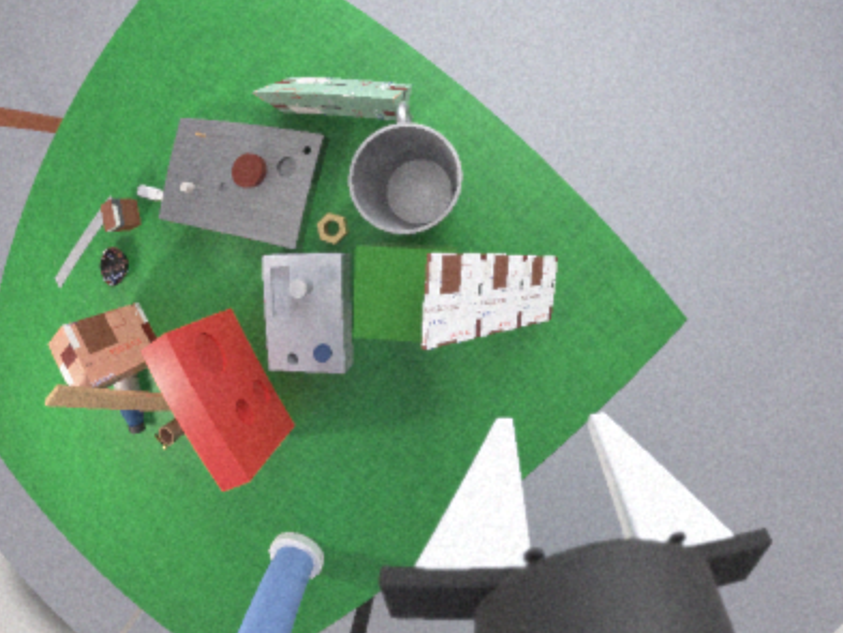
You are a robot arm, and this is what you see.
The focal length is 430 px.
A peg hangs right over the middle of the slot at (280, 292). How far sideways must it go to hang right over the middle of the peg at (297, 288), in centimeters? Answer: roughly 3.2 cm
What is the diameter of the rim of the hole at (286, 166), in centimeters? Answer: roughly 2.6 cm
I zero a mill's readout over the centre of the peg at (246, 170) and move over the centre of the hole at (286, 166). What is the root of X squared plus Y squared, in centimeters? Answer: roughly 4.7 cm
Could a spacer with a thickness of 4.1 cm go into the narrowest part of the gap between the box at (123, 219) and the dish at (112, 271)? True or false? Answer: false
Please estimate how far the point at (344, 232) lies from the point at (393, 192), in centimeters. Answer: roughly 7.4 cm
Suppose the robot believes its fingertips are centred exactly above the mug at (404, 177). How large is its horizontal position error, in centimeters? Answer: roughly 14.6 cm
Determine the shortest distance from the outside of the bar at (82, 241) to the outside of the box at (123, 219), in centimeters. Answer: roughly 2.1 cm
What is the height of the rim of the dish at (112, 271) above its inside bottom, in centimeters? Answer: roughly 1.9 cm
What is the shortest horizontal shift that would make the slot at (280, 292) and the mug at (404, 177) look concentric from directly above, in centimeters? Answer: roughly 19.6 cm
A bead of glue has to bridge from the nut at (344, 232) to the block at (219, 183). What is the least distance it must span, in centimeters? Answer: roughly 1.8 cm
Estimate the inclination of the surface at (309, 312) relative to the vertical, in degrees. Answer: roughly 90 deg
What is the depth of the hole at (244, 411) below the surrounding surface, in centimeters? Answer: roughly 1.6 cm
